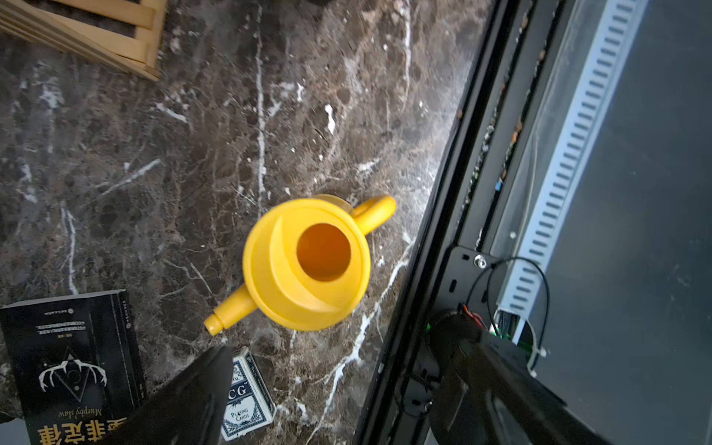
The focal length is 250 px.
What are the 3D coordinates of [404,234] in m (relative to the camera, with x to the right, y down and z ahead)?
(0.066, 0.021, 0.301)

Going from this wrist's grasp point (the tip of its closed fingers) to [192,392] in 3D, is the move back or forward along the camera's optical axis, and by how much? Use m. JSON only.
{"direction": "back", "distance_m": 0.023}

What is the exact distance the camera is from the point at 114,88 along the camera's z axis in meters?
0.292

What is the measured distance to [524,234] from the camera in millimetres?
291

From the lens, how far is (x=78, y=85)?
0.292 metres

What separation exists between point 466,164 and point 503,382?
253 millimetres

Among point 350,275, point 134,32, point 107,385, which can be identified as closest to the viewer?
point 350,275

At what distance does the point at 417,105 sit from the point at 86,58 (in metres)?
0.375

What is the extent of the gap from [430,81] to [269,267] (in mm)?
255

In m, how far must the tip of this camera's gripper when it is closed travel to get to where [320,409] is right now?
0.298

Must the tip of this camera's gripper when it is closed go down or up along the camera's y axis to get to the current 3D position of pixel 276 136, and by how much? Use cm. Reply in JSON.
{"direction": "up", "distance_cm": 13.8}

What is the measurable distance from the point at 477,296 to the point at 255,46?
0.373 m

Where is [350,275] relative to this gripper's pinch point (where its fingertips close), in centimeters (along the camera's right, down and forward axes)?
(0.0, -0.9, 9.0)

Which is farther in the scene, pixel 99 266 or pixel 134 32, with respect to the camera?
pixel 99 266

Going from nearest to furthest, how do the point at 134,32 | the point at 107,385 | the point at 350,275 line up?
1. the point at 350,275
2. the point at 134,32
3. the point at 107,385

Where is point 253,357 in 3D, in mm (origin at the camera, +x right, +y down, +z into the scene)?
(-124, 171, 321)

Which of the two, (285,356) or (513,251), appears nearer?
(513,251)

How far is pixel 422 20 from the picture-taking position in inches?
10.97

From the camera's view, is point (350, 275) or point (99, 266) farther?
point (99, 266)

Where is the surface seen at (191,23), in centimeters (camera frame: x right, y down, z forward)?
(-18.0, -20.6, 28.4)

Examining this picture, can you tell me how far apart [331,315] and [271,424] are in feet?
0.831

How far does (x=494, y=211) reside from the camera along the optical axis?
293 millimetres

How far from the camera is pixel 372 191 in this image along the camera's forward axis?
297 mm

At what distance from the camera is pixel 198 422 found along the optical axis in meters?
0.076

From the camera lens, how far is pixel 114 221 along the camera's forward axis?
12.08 inches

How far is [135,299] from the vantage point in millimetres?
316

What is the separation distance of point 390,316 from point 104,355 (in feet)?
1.165
